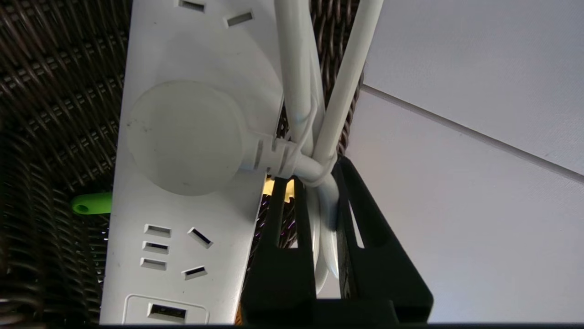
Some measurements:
the spot at pixel (86, 179) z-depth: 16.8 cm
depth at the spot at pixel (499, 58): 13.7 cm
shallower of the spot at pixel (414, 86) and the spot at pixel (454, 303): the spot at pixel (414, 86)
depth of the spot at pixel (375, 130): 20.4 cm
3D distance between the spot at pixel (86, 179) and the spot at pixel (454, 303): 29.5 cm
the spot at pixel (549, 215) → the spot at pixel (375, 130) length: 11.0 cm
line length the spot at pixel (58, 256) to the spot at pixel (499, 58): 21.9 cm
the spot at pixel (549, 215) depth value: 16.4 cm
